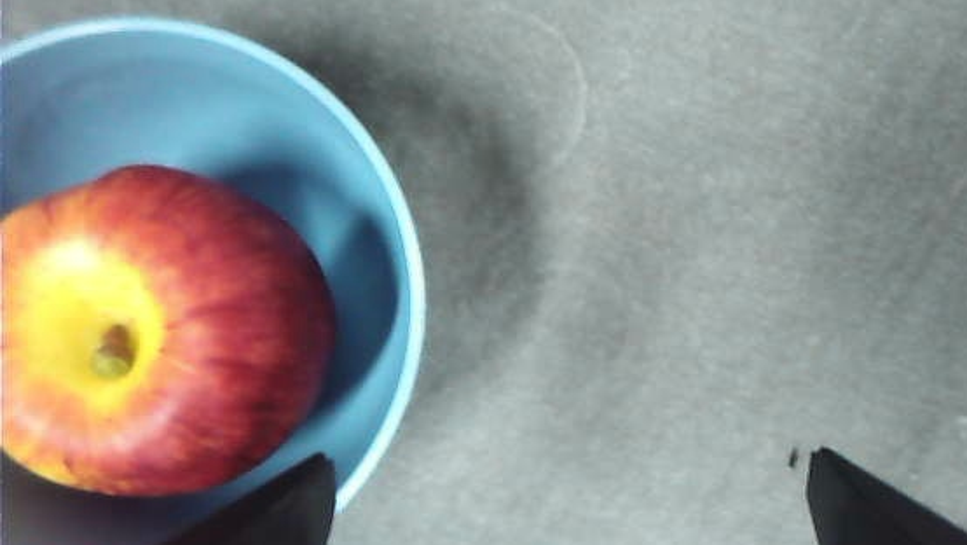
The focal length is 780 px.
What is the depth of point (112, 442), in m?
0.152
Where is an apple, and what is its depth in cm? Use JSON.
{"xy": [168, 306], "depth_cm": 15.2}
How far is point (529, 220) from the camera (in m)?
0.220
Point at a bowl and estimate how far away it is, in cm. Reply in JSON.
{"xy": [102, 93], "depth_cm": 18.7}
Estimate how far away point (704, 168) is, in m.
0.222
